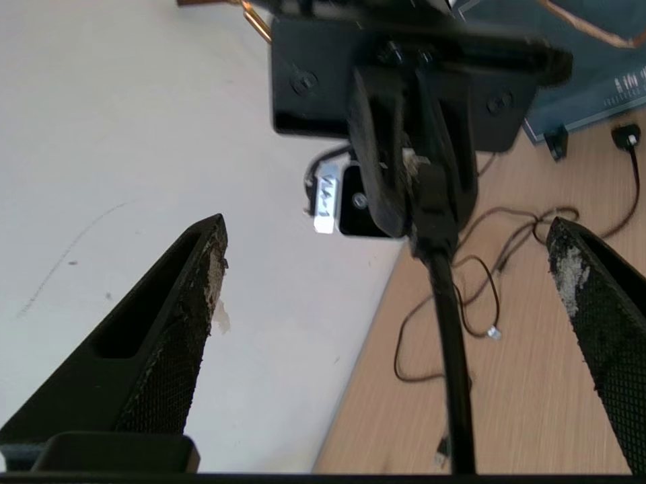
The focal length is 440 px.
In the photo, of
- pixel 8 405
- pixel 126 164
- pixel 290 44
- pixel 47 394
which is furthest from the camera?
pixel 126 164

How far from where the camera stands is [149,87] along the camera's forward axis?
1.689 ft

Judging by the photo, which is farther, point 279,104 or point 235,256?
point 235,256

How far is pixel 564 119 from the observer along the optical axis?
588 mm

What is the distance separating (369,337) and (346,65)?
0.51 meters

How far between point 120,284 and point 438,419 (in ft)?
1.18

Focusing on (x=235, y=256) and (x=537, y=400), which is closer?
(x=537, y=400)

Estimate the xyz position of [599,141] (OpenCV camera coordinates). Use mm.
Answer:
(362, -132, 549)

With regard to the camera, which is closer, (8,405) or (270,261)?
(8,405)

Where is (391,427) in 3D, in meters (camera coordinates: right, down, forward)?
(0.080, 0.216, 0.498)

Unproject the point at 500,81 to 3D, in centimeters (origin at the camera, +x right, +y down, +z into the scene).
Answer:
(7.1, -6.5, 17.2)

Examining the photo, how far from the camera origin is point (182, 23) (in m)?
0.56

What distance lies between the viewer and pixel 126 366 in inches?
2.59

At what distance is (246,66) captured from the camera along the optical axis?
24.19 inches

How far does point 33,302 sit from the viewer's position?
40.1 cm

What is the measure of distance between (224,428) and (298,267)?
0.21 metres

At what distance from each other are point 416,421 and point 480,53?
16.50 inches

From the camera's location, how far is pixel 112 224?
45.7 centimetres

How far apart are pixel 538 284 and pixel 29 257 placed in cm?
51.2

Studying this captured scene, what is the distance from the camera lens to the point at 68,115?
0.45m

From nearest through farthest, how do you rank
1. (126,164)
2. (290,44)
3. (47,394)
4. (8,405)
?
(47,394)
(290,44)
(8,405)
(126,164)

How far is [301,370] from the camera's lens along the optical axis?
56.1 cm

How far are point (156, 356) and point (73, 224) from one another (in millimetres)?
425
